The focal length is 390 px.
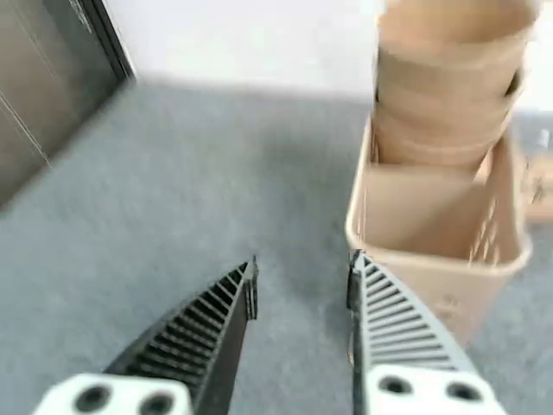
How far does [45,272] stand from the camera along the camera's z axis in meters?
0.386

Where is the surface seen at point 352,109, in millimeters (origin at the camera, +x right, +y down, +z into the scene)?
(102, -126, 509)

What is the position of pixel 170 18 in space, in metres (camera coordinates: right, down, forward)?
(-0.148, -0.269, 0.562)

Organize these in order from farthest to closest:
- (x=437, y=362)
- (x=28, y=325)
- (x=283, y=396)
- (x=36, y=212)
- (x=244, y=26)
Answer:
(x=244, y=26)
(x=36, y=212)
(x=28, y=325)
(x=283, y=396)
(x=437, y=362)

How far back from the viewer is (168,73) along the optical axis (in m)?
0.624

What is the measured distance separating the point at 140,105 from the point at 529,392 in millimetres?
563

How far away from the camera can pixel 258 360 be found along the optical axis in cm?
30.1

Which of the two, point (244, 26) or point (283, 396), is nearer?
point (283, 396)

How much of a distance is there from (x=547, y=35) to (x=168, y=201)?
0.446m

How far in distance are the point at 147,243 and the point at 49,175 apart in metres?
0.201

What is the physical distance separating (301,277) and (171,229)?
0.147m

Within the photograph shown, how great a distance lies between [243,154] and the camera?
1.531 feet

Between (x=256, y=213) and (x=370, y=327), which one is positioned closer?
(x=370, y=327)

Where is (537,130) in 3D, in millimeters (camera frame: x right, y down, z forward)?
(299, -85, 444)

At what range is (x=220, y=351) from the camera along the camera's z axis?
0.312ft

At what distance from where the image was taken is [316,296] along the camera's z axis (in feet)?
1.079

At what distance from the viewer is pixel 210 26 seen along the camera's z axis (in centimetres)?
54.8

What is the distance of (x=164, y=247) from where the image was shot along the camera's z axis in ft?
1.265

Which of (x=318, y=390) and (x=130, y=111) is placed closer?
(x=318, y=390)

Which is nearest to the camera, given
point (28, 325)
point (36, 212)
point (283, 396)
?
point (283, 396)

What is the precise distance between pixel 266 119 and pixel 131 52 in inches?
10.88

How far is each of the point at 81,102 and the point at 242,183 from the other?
385 millimetres

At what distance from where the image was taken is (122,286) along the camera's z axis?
0.362 meters
